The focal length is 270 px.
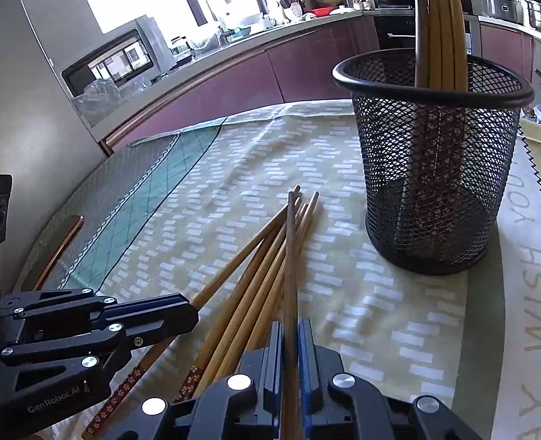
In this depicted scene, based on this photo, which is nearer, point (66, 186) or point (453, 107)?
point (453, 107)

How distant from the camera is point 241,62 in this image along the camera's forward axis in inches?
33.92

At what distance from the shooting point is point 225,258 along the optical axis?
181 millimetres

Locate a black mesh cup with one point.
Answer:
(433,155)

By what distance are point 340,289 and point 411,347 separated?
1.91 inches

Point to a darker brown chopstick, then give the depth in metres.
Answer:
(289,257), 0.150 metres

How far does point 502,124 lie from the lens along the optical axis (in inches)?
2.55

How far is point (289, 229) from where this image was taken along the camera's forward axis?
0.543ft

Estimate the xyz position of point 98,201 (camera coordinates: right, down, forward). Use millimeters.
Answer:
(-267, -38, 364)

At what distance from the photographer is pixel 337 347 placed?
0.114 meters

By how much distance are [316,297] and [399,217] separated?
59 millimetres

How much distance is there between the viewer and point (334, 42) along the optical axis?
1.376 meters

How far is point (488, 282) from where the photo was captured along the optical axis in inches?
4.16

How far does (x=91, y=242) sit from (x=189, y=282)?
196mm

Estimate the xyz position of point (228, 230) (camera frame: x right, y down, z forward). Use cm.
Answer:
(-3.1, 0.8, 20.0)

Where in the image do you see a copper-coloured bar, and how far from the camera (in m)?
(59,248), 0.302 m

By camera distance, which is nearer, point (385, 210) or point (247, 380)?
point (247, 380)

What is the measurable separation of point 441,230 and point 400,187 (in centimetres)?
2.8

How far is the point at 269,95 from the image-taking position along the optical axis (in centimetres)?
101.7

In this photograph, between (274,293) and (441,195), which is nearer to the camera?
(441,195)
